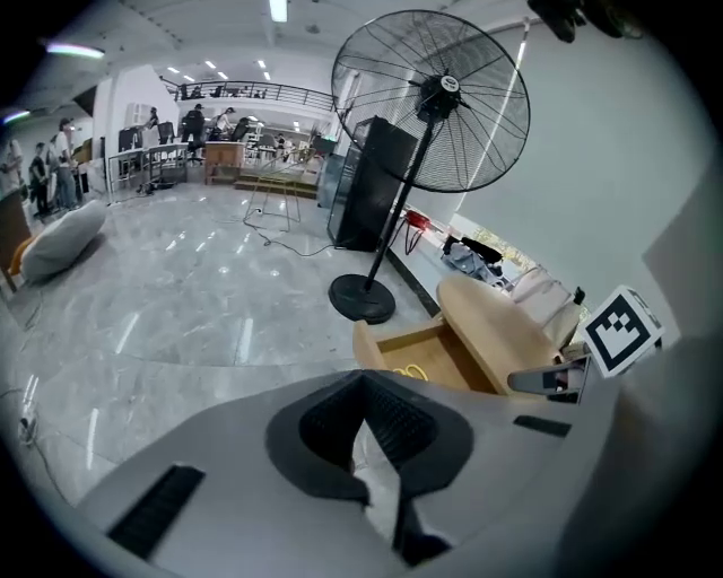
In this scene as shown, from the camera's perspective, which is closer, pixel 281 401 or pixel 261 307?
pixel 281 401

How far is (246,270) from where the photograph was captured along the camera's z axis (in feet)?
2.959

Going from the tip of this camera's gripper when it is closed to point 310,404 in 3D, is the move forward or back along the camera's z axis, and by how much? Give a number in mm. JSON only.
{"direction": "back", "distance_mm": 44}

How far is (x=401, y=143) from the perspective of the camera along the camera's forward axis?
101.7cm

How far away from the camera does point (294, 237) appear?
4.595 ft

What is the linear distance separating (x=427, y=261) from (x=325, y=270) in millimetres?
708

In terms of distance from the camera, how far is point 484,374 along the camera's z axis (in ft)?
1.142

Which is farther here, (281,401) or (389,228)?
(389,228)

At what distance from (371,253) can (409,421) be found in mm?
1592

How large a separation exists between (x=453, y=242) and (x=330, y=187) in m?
1.999

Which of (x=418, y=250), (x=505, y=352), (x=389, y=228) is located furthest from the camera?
(x=418, y=250)

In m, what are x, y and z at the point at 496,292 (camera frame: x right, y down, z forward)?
(0.537, 0.016, 0.567)

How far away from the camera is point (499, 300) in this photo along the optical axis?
515mm

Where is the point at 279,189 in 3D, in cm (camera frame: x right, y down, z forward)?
(-136.4, -169.6, 248.8)

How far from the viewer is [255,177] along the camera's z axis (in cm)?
242.4

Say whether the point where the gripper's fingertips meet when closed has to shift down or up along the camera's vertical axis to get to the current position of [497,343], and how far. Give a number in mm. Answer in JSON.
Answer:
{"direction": "down", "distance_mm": 69}

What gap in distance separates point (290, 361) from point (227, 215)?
1704mm

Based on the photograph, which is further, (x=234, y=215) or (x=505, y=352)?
(x=234, y=215)

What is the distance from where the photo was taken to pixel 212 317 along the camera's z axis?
0.603 meters

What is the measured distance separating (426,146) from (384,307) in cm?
81.0

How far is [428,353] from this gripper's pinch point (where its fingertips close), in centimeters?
33.3

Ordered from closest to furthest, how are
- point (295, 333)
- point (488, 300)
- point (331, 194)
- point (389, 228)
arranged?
point (488, 300) < point (295, 333) < point (389, 228) < point (331, 194)

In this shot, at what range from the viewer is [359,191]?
1.196 metres

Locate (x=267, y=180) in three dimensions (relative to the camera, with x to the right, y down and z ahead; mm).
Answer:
(-1593, -1871, 2415)

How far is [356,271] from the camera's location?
1267 millimetres

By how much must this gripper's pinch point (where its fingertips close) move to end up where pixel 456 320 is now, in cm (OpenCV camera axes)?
(20.0, 1.4, 22.5)

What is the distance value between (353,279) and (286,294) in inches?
16.41
